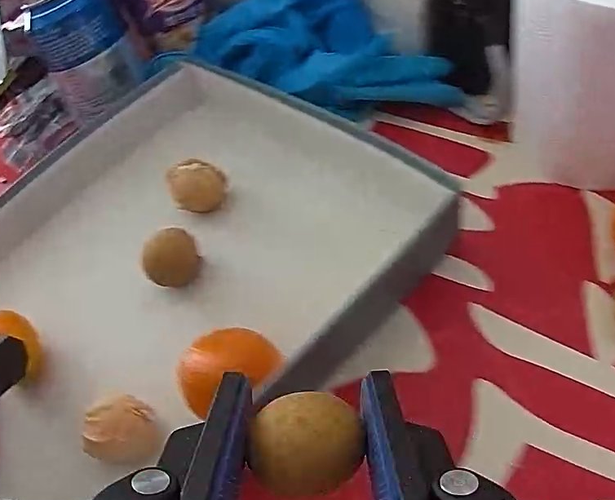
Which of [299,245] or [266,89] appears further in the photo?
[266,89]

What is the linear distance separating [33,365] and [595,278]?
0.832 feet

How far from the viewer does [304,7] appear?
0.904 feet

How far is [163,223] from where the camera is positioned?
25.7cm

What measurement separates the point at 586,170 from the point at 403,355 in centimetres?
12.5

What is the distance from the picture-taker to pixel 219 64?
304 mm

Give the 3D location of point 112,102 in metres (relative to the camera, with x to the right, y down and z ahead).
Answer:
(-0.129, -0.098, 0.307)

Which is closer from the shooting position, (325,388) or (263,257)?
(325,388)

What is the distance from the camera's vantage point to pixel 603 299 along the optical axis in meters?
0.182

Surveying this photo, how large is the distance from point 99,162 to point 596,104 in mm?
275

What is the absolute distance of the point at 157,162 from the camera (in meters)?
0.291

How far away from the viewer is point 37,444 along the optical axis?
0.619 feet

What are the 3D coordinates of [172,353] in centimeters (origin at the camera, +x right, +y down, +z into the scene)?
(-5.8, 4.4, 20.6)

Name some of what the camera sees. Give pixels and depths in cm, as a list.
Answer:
- tray (408,263): 18.6 cm
- brown longan (307,443): 9.8 cm

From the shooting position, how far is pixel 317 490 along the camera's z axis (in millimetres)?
99

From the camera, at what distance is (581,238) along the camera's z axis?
20.2 centimetres

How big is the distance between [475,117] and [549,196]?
0.213ft

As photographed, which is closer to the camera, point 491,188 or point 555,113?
point 555,113
